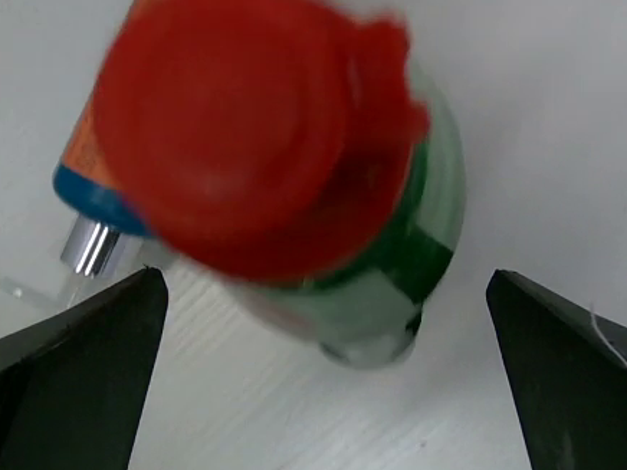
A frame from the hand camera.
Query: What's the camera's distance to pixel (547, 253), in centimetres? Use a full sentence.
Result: Measured from the camera, pixel (547, 253) is 23 cm away.
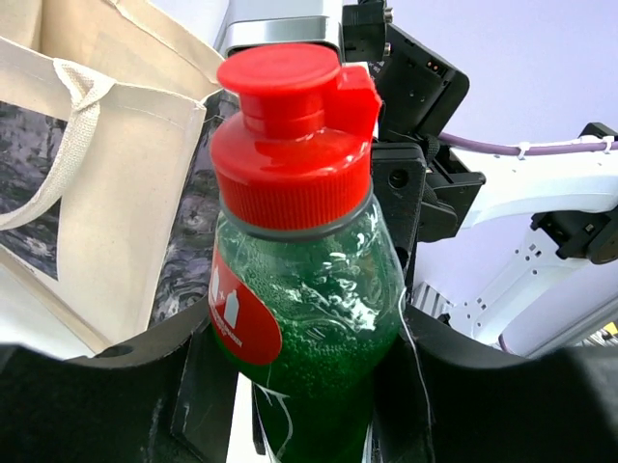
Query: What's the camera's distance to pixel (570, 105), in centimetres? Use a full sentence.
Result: Measured from the camera, pixel (570, 105) is 64 cm away.
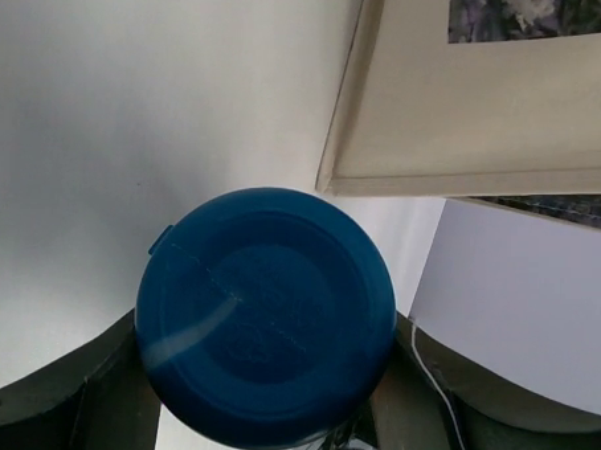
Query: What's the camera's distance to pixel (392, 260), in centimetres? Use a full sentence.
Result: Measured from the camera, pixel (392, 260) is 62 cm away.
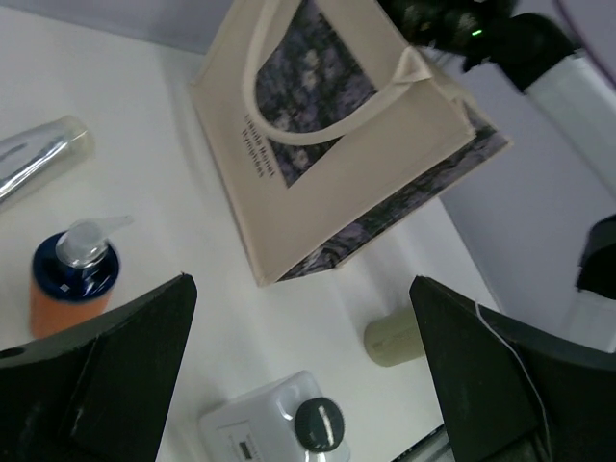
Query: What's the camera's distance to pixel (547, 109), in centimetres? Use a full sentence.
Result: Measured from the camera, pixel (547, 109) is 38 cm away.
